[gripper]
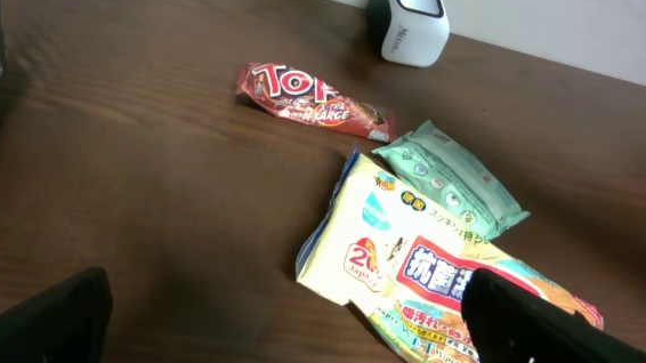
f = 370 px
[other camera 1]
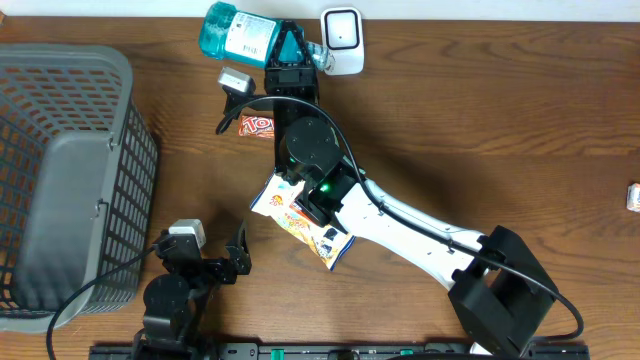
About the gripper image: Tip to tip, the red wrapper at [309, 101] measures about 6.2 in.
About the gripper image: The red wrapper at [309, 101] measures 1.6 in across.
